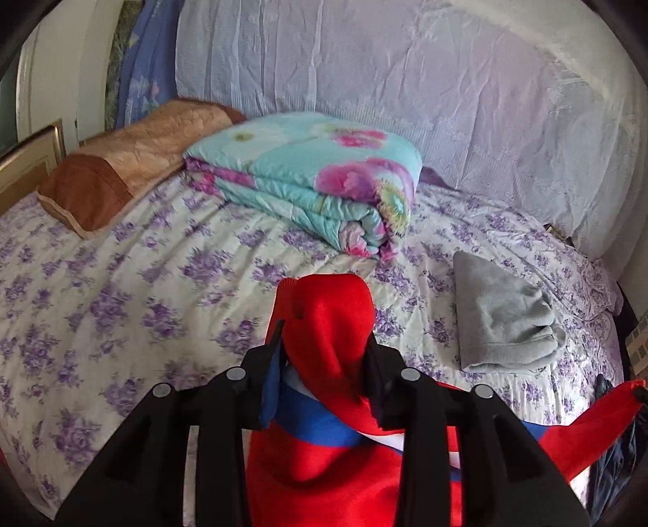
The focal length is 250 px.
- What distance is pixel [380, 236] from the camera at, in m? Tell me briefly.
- Looking through the camera, pixel [380, 236] is about 0.380 m away.
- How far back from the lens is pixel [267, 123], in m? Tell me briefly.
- The depth of pixel [267, 123] is 0.505 m.
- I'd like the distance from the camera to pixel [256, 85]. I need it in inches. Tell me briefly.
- Pixel [256, 85] sits 24.3 in from the camera.
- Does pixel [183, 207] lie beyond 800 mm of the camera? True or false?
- false
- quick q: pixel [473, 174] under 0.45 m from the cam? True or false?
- false
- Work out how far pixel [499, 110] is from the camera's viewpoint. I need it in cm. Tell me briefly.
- Relative to the camera, pixel [499, 110] sits at a depth of 45.6 cm.
